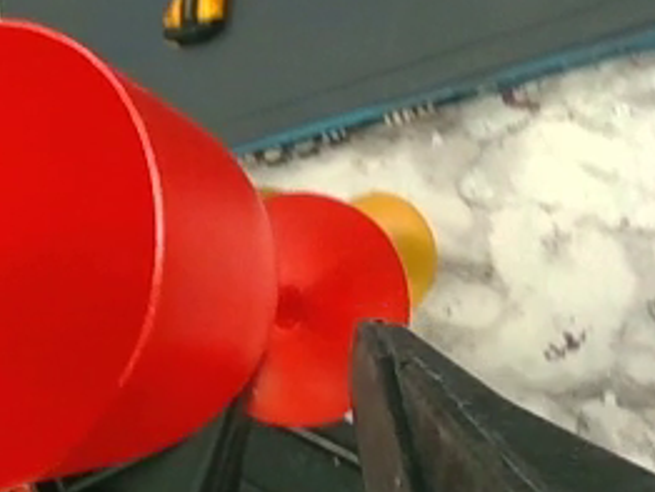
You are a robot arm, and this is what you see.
Question: Guess how far the spot at x=328, y=63 is from the lens. [centimeters]
Answer: About 55.5 cm.

Question: Estimate, in the real 3D scene, the distance from the spot at x=178, y=163 to the spot at x=428, y=313. [centimeters]
Answer: About 41.6 cm.

Question: Work out how far the spot at x=138, y=433 is from the camera's viewpoint. [centimeters]
Answer: About 18.1 cm.

